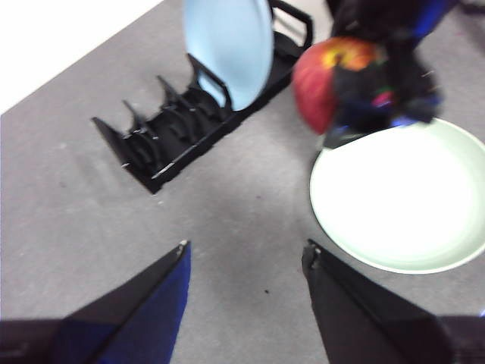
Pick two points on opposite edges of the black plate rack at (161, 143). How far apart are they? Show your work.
Actual size ≈ 12.5 cm
Edges: (191, 54), (238, 125)
Size in pixels = √((238 − 191)² + (125 − 54)²) = 85 px
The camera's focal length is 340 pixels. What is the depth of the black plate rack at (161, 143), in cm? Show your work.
Distance from the camera = focal length × actual size / size in pixels = 340 × 12.5 / 85 = 50.0 cm
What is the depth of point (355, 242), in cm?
39.2
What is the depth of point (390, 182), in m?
0.419
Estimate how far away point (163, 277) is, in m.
0.100
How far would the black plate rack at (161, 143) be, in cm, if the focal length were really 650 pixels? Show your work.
Distance from the camera = focal length × actual size / size in pixels = 650 × 12.5 / 85 = 95.6 cm
